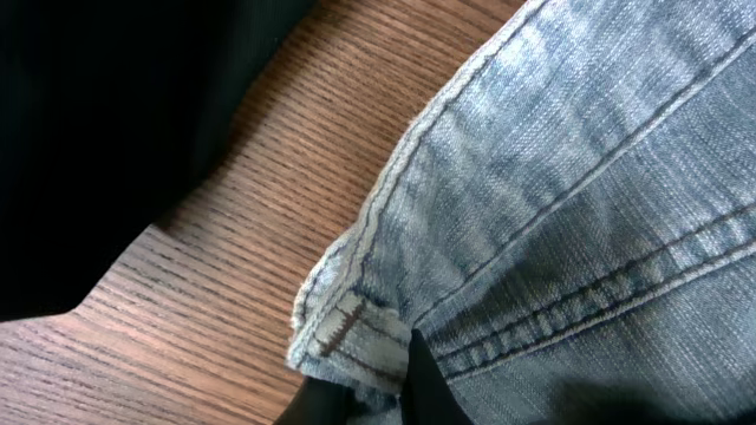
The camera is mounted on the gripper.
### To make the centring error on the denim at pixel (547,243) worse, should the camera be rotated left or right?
left

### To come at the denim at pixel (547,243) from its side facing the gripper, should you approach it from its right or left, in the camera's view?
left

